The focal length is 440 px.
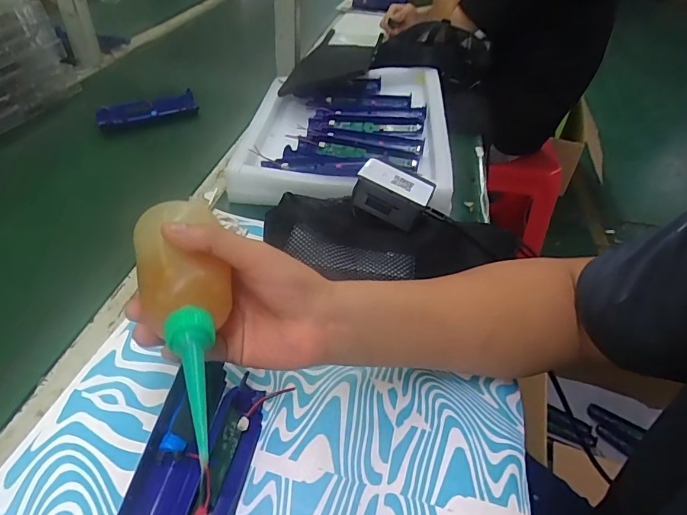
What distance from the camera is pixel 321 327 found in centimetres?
31.4

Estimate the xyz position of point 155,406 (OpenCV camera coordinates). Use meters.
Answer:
(-0.155, 0.123, 0.353)

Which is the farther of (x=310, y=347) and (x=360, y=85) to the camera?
(x=360, y=85)

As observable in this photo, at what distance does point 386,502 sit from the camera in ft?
1.032

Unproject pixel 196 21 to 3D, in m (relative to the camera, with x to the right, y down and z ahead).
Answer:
(-0.425, -0.679, 1.240)

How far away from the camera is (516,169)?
128.6 centimetres

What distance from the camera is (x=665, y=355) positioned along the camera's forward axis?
1.087 feet

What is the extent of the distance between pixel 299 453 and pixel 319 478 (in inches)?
0.91

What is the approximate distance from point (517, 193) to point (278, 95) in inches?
35.56

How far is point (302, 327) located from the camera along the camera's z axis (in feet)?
1.019

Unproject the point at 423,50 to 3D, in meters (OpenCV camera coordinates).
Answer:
(0.149, -0.392, 0.843)

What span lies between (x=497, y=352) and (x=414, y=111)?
43.9 cm

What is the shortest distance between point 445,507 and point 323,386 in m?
0.126

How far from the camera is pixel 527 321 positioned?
36.7 centimetres

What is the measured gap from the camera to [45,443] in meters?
0.321

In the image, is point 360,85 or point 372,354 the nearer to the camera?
point 372,354

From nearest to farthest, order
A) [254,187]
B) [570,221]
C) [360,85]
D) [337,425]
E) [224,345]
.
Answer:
[224,345] < [337,425] < [254,187] < [360,85] < [570,221]

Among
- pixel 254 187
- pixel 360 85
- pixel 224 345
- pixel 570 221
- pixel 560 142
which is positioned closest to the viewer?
pixel 224 345

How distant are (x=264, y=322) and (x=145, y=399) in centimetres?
13.2

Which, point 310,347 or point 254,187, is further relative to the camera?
point 254,187

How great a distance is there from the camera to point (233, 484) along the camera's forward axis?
12.08 inches

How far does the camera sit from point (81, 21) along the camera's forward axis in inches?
35.03

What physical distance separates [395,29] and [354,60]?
313 mm
